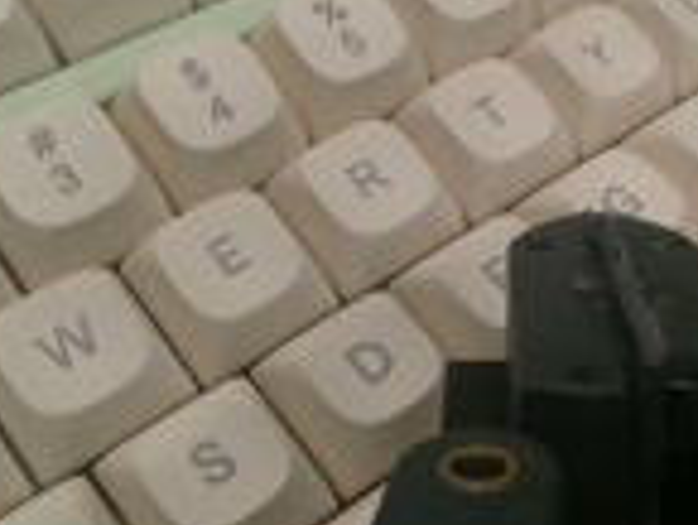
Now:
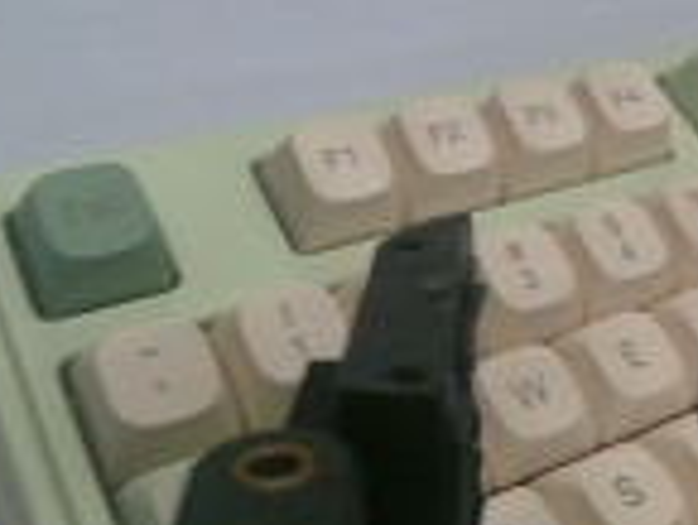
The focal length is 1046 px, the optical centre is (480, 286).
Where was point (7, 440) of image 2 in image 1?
out of view
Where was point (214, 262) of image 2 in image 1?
out of view
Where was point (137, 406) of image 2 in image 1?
out of view
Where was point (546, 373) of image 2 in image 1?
[93, 312]
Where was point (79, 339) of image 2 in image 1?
out of view
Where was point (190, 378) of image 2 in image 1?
out of view
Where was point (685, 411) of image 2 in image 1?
[322, 317]
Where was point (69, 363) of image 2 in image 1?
out of view
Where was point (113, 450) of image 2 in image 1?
out of view
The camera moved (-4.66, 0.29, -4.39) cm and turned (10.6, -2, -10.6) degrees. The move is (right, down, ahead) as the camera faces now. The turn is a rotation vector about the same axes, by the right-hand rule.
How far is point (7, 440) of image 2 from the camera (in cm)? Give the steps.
Match in image 1: out of view, so can't triangulate
Depth by eye ≈ 13.2 cm
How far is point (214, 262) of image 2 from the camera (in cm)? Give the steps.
Match in image 1: out of view, so can't triangulate
Depth by eye ≈ 15.3 cm
